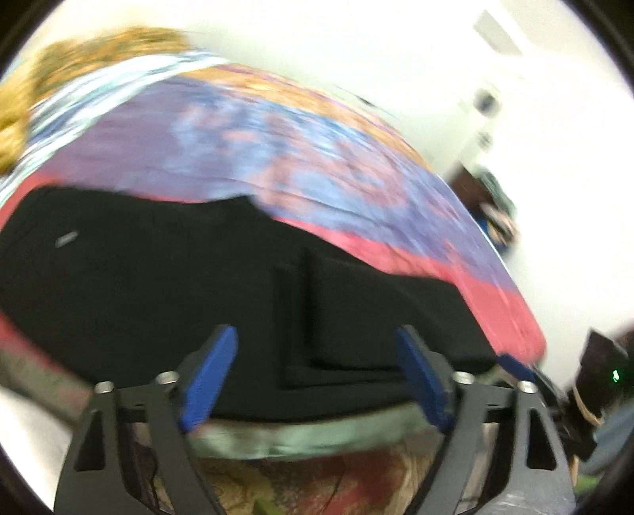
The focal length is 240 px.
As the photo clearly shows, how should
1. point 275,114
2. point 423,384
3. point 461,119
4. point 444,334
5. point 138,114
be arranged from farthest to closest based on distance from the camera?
point 461,119
point 275,114
point 138,114
point 444,334
point 423,384

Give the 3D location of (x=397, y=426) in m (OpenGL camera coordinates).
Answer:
(0.095, -0.184, -0.217)

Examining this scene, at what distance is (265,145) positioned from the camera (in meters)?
0.463

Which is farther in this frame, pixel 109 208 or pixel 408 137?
pixel 408 137

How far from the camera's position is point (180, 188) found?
0.959 ft

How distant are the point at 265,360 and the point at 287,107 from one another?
31.74 inches

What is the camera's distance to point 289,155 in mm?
473

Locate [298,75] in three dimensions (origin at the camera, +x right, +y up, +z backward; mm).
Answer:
(-130, 1657, -1695)

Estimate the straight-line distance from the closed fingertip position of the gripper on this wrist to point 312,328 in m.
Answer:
0.100

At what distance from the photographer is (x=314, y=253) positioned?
0.956ft

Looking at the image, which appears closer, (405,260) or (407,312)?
(407,312)

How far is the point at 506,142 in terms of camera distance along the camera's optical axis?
1661 mm

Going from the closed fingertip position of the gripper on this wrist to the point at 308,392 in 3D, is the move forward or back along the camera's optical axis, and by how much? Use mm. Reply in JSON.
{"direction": "forward", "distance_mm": 52}

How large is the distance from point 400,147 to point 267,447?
47.56 inches

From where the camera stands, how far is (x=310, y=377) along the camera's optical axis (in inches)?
7.55

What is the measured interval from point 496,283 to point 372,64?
2.123 metres

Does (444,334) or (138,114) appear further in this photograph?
(138,114)

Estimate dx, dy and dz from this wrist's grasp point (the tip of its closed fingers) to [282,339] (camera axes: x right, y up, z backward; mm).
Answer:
(-27, -33, -75)

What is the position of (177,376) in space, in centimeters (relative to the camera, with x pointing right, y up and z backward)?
(-4.9, -4.1, -7.1)

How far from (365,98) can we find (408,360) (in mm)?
2445

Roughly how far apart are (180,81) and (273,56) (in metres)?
1.549

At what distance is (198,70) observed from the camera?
70.2cm

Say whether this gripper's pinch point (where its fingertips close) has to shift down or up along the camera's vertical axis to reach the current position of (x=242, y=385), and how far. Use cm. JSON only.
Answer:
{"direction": "down", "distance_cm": 6.0}

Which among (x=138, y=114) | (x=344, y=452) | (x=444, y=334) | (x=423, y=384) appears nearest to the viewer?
(x=423, y=384)

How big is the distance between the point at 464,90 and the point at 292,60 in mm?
1980

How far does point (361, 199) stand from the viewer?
0.485 metres

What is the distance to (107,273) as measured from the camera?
163 millimetres
